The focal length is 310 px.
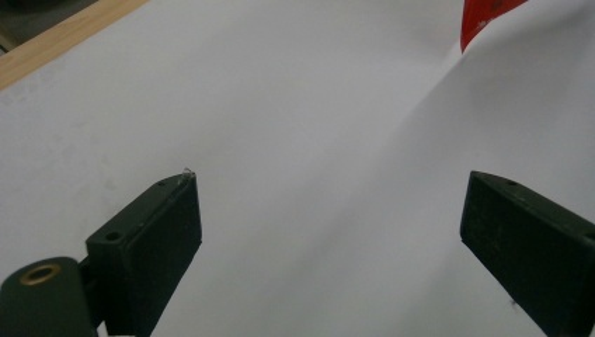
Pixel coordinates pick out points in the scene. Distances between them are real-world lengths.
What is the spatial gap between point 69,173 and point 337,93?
0.694 feet

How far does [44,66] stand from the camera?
281mm

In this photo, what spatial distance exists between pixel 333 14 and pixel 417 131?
0.14 meters

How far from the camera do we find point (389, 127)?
0.22 metres

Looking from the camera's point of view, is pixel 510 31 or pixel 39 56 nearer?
pixel 510 31

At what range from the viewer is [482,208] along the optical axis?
0.07m

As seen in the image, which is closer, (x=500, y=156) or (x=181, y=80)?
(x=500, y=156)

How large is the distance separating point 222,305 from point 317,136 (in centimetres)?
12.6

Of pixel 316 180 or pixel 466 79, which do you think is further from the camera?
pixel 466 79

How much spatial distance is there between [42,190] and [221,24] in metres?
0.20

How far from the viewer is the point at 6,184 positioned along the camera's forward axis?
226mm

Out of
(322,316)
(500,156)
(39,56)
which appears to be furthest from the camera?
(39,56)

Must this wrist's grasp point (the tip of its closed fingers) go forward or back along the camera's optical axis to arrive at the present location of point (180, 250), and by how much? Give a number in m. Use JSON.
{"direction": "back", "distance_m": 0.028}

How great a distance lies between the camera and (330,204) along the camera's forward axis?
196 millimetres

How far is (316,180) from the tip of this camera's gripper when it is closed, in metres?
0.09

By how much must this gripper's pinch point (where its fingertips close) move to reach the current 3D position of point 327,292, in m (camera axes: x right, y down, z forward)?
(0.007, 0.063, 0.058)

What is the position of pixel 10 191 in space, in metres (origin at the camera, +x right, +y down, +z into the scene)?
(-0.212, 0.017, 0.223)

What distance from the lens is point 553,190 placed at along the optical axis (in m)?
0.19

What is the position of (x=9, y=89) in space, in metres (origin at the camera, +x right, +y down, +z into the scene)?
(-0.259, -0.071, 0.272)

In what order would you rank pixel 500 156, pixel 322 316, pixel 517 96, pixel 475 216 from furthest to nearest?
pixel 517 96 > pixel 500 156 > pixel 322 316 > pixel 475 216

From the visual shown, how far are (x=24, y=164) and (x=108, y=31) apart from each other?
14.8cm

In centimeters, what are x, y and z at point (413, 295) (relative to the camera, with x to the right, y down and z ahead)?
(6.4, 7.0, 16.8)

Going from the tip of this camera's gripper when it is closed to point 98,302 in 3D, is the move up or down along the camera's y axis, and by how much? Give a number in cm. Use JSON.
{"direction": "down", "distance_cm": 2.1}

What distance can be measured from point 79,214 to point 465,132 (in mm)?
275

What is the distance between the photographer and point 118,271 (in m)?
0.06

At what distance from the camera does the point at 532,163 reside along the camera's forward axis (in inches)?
7.76

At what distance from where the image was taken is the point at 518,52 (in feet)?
0.79
